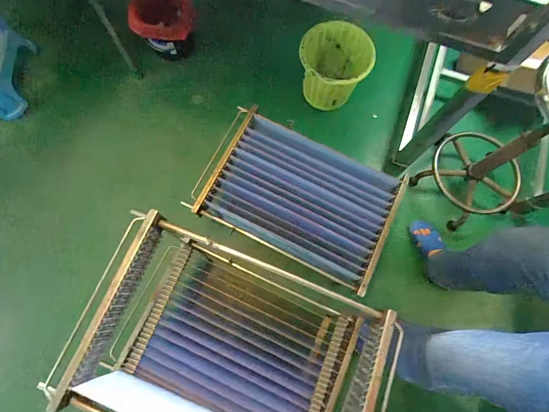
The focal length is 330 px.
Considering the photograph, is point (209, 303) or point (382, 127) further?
point (382, 127)

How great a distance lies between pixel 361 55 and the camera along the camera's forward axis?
1.31 m

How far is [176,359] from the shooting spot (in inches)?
33.40

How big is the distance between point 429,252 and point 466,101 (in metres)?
0.54

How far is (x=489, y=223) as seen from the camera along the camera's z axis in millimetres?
1230

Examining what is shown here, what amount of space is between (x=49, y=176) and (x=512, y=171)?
1849 mm

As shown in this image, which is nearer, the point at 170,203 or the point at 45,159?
the point at 45,159

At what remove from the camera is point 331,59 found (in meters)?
1.39

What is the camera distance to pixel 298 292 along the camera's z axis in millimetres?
961

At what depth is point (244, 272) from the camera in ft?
3.16

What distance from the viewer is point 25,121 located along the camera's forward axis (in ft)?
4.18

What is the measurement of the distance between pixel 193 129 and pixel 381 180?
2.717ft

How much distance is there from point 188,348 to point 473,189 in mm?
1121

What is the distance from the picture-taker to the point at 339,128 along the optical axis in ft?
5.27

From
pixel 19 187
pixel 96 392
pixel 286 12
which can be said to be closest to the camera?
pixel 96 392

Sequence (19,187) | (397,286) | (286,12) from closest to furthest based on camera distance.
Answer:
(286,12), (397,286), (19,187)

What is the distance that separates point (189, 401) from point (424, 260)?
0.90m

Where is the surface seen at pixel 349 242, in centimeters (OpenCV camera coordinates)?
(22.5, 10.9, 98.3)

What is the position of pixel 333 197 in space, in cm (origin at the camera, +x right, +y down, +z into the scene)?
(18.2, -2.5, 100.6)

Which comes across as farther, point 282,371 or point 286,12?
point 286,12

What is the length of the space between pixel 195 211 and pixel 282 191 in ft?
0.91

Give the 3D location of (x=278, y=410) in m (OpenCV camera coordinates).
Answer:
(0.011, 0.518, 0.827)

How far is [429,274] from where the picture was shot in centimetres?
118.0
